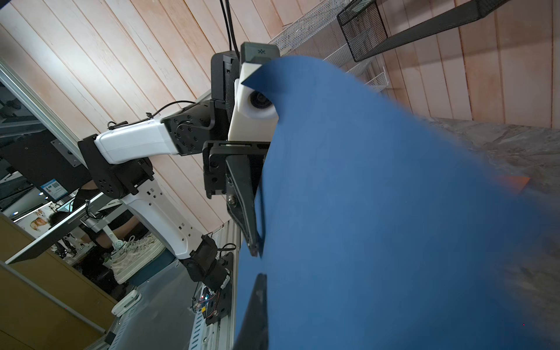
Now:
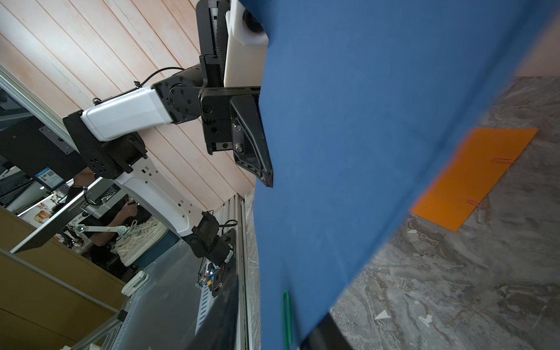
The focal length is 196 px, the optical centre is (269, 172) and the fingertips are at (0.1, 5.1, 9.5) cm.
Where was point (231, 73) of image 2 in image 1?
[235, 133]
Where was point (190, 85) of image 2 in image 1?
[197, 124]
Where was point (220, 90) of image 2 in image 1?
[225, 146]
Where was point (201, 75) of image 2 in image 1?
[209, 115]
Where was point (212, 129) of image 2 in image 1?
[213, 178]
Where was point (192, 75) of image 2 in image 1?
[200, 113]
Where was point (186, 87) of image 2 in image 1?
[193, 126]
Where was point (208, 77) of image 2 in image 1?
[216, 119]
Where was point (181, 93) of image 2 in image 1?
[188, 130]
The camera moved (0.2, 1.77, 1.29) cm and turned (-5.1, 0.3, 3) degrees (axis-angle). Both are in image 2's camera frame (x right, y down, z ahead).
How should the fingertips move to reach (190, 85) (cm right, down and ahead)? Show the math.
In image 1: (197, 124)
Lens distortion: small, but non-square pixels can throw off triangulation
Estimated depth: about 25.2 cm
Right of the camera: about -10.1 cm
Down from the camera: about -10.5 cm
Offset = (right, down, depth) - fingertips = (-10.1, -10.5, 25.2) - (0.1, 5.1, 9.5) = (-10.2, -15.6, 15.7) cm
Between the fingers? no
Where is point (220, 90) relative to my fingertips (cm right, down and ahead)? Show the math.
In image 1: (225, 146)
Lens distortion: small, but non-square pixels can throw off triangulation
Estimated depth: about 17.0 cm
Right of the camera: about -4.2 cm
Down from the camera: about -6.6 cm
Offset = (right, down, depth) - fingertips = (-4.2, -6.6, 17.0) - (0.1, 5.1, 9.5) = (-4.3, -11.7, 7.5) cm
Between the fingers? no
